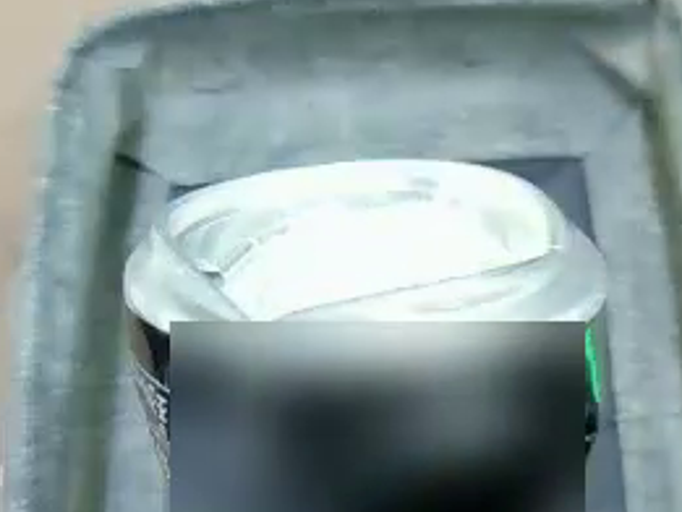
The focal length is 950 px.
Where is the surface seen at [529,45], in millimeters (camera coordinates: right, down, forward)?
(72, -79, 348)

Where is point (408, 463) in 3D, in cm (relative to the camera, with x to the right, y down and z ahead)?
(0.7, 1.9, 8.7)

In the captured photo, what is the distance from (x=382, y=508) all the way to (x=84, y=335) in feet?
0.778

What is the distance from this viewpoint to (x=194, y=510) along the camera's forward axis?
85 millimetres

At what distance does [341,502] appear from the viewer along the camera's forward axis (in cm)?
8.6

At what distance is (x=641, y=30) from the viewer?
330 millimetres

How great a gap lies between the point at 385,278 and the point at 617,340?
239mm

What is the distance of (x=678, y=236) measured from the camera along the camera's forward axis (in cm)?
32.6

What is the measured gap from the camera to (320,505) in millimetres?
85

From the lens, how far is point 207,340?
8.9 centimetres

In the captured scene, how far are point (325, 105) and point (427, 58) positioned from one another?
43 millimetres

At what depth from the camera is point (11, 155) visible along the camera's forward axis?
39.0 centimetres

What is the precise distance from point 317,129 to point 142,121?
0.067 meters

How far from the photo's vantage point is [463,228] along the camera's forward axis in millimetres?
122

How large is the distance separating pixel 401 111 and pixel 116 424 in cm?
15.9

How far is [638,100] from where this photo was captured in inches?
13.96

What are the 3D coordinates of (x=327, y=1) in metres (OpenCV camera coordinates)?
(-0.003, -0.089, 0.323)
